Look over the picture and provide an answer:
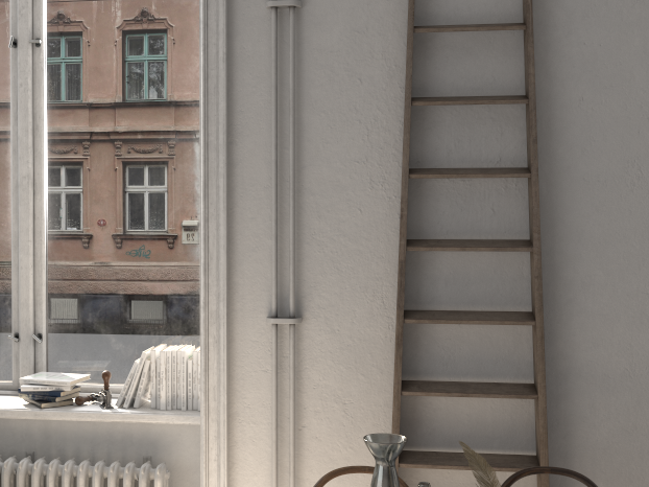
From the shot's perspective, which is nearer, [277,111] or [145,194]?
[277,111]

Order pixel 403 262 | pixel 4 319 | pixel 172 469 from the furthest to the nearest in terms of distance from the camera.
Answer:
pixel 4 319
pixel 172 469
pixel 403 262

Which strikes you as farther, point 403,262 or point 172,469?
point 172,469

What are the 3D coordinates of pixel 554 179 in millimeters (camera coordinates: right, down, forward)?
(815, -229, 3346)

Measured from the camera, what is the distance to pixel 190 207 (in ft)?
13.1

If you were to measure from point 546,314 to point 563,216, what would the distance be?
0.35 metres

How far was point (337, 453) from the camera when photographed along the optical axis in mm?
3445

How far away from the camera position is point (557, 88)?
333 cm

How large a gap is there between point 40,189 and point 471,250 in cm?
193

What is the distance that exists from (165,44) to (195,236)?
2.76 feet

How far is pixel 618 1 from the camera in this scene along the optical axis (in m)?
3.31

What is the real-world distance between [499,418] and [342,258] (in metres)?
0.80

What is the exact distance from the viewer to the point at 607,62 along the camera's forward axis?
332cm

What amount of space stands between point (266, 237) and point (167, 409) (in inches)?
34.7

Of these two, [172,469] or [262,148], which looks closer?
[262,148]

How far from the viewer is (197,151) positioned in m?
3.97

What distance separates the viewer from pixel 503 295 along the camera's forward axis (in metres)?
3.37

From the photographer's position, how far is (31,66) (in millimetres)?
3984

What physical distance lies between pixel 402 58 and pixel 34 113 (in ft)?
5.52

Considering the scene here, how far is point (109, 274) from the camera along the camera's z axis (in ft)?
13.2

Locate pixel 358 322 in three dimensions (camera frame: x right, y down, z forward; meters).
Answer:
(0.12, 0.29, 3.42)

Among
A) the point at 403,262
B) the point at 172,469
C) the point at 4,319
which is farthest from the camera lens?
the point at 4,319

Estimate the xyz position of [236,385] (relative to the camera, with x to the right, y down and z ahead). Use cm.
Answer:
(-33, 53, 347)
